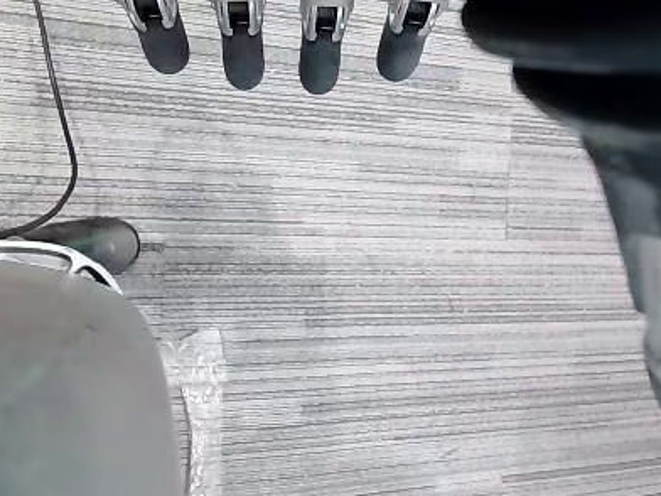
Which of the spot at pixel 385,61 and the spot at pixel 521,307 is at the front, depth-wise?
spot at pixel 385,61
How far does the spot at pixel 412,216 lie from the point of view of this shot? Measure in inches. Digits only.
26.5
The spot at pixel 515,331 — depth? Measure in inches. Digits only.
28.8
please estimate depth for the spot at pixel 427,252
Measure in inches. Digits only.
26.9
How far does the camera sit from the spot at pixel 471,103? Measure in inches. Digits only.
27.0
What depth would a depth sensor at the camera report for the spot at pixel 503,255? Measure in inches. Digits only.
28.3
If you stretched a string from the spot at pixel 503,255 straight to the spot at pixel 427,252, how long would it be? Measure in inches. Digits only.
4.5
